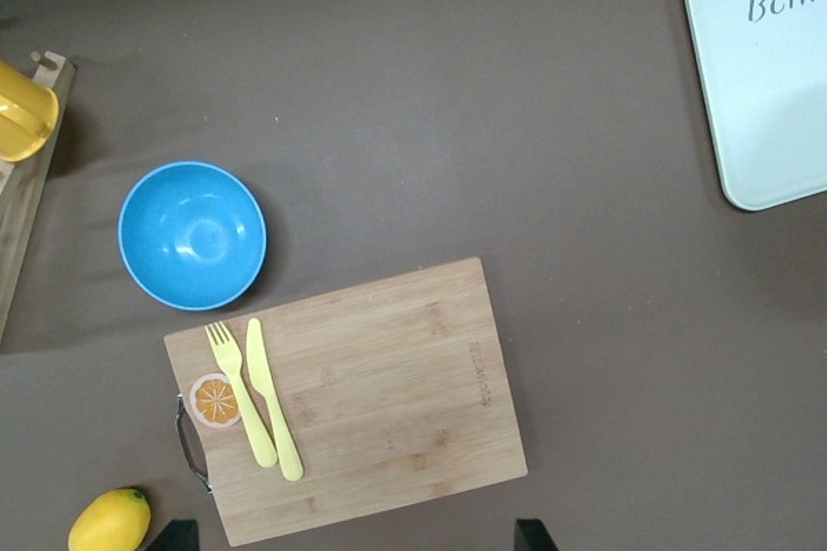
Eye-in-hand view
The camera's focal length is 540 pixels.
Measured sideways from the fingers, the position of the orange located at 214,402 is 17.1 cm left.
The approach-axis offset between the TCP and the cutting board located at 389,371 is 38.1 cm.
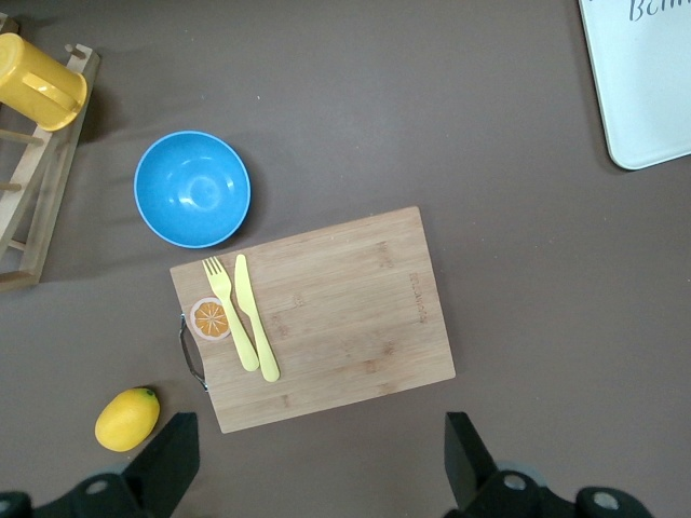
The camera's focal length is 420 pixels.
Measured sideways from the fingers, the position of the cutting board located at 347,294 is 0.7 cm right.
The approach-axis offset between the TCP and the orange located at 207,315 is 37.3 cm.
